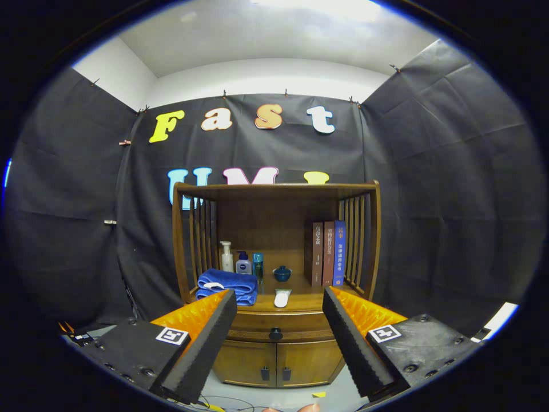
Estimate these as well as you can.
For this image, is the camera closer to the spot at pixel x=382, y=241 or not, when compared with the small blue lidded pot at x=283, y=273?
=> No
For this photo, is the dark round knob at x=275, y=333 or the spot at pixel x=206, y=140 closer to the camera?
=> The dark round knob at x=275, y=333
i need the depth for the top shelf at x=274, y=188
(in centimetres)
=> ~46.7 cm
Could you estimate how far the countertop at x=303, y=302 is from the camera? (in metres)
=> ~0.467 m
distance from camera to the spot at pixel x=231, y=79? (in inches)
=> ~49.0 in
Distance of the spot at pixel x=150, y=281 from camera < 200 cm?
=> Yes
